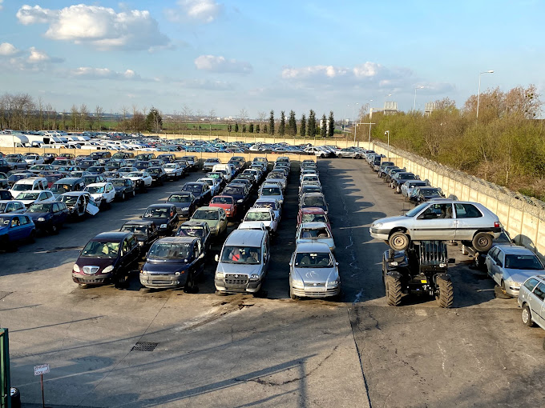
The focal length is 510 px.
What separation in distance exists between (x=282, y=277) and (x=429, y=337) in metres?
6.73

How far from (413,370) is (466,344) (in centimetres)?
224

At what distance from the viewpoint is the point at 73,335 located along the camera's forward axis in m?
13.3

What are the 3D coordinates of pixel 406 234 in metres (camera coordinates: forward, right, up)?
(15.73, 4.15, -0.93)

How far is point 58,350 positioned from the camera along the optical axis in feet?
40.4

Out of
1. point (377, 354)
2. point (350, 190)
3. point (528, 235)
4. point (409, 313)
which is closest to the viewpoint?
point (377, 354)

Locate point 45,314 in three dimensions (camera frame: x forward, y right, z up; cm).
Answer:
(1484, -662, -321)

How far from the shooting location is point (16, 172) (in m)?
42.2

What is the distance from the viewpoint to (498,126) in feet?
135

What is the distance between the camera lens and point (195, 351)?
12312 mm

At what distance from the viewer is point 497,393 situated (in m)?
10.3

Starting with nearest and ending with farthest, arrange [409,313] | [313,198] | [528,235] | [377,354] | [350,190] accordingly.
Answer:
[377,354] < [409,313] < [528,235] < [313,198] < [350,190]

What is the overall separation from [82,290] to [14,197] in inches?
645

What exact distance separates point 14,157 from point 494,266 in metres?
50.8

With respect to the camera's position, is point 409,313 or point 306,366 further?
point 409,313

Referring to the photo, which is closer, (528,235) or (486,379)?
(486,379)

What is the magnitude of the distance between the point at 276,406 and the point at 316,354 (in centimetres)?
254

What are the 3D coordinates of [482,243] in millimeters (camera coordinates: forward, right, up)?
(15711, 6470, -1225)

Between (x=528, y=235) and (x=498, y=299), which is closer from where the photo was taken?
(x=498, y=299)

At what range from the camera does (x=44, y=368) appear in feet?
29.6

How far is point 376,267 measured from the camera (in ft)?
65.9

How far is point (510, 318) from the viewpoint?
48.0 ft

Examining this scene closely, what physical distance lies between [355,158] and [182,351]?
2226 inches
